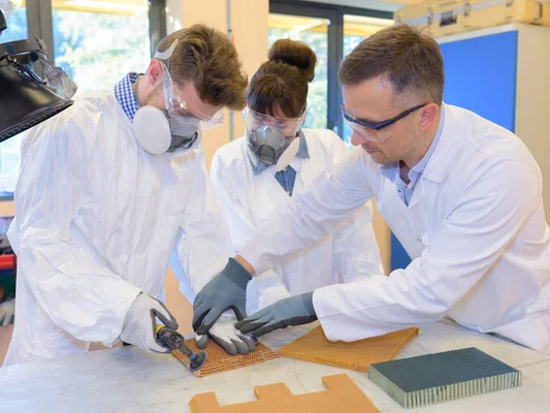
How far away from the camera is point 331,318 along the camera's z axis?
1.26 meters

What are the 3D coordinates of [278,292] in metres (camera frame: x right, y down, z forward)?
(0.01, 0.27, 1.70)

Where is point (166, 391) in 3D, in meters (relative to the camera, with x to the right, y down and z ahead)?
(-0.22, 0.37, 1.08)

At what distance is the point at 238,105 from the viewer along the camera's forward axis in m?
1.42

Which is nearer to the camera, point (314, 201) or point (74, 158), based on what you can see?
point (74, 158)

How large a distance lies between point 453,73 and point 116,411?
9.46ft

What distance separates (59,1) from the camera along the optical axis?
2868 mm

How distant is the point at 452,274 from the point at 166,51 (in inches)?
35.1

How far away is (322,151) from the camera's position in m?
2.05

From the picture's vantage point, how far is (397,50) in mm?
1224

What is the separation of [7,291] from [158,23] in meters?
1.66

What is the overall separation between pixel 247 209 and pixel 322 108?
2122 millimetres

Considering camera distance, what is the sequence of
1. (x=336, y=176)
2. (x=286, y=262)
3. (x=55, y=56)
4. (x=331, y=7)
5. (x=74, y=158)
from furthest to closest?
(x=331, y=7)
(x=55, y=56)
(x=286, y=262)
(x=336, y=176)
(x=74, y=158)

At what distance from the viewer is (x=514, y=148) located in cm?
124

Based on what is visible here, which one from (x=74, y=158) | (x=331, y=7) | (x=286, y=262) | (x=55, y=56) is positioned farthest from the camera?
(x=331, y=7)

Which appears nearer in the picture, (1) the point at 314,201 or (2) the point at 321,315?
(2) the point at 321,315

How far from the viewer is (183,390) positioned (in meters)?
1.09

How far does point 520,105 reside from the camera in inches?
114

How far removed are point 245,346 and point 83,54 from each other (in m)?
2.27

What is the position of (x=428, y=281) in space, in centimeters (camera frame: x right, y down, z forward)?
(34, 17, 119)

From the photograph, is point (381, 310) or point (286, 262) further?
point (286, 262)

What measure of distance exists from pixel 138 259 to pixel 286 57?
33.1 inches

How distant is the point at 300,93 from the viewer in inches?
69.5
